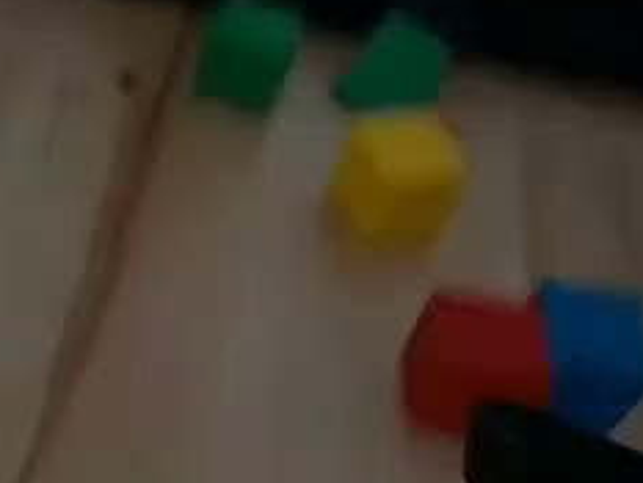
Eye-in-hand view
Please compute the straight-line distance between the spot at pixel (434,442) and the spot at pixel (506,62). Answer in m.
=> around 0.199 m
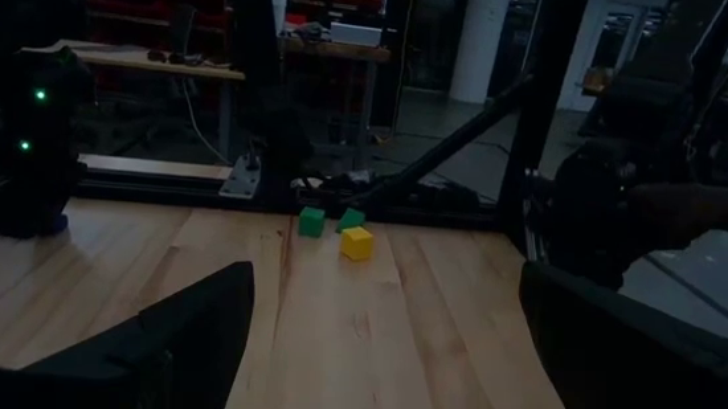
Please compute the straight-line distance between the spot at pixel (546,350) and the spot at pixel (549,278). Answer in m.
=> around 0.017 m
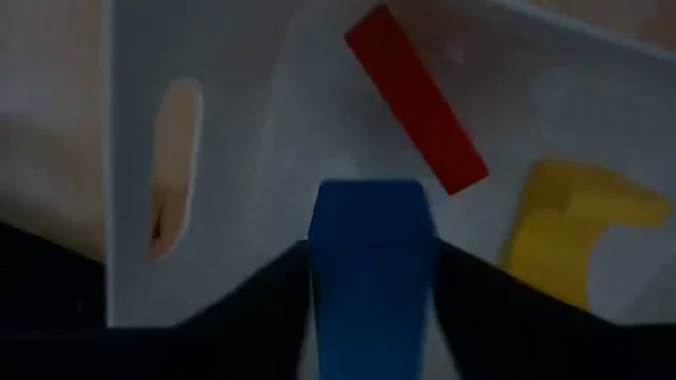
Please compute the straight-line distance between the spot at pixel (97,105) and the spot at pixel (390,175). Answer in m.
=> around 0.149 m
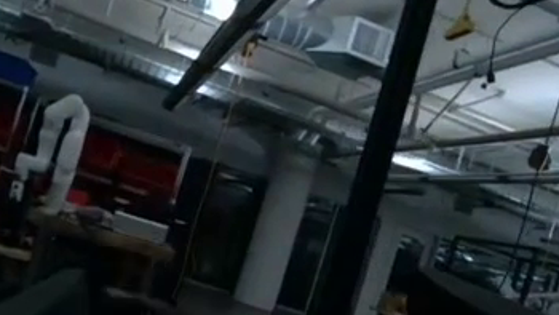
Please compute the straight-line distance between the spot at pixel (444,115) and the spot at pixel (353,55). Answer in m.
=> around 1.536 m
